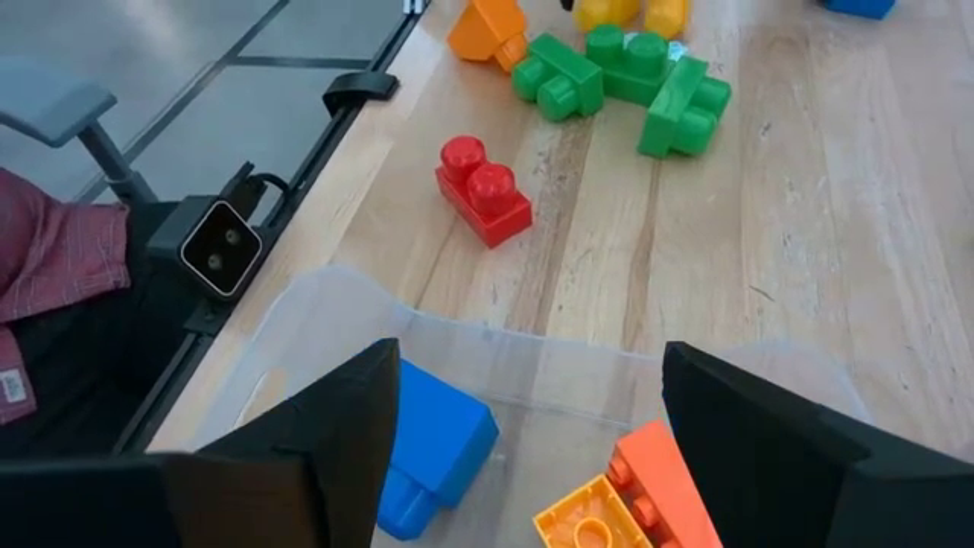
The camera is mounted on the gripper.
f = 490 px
Question: Taking the gripper as zero, is the orange brick at pixel <662, 472>'s sideways error toward the camera's right or left?
Answer: right

Question: From the camera's perspective, is 'to the left of the orange brick at pixel <662, 472>' a wrong description of where the blue brick at pixel <434, 449> is?
Answer: no

